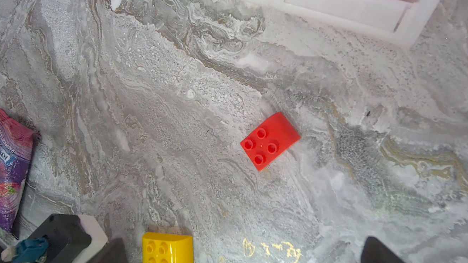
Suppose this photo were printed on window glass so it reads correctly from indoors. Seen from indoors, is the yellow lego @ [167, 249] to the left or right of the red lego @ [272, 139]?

left

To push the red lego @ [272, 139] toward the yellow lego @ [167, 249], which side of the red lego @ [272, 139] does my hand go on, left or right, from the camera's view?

right

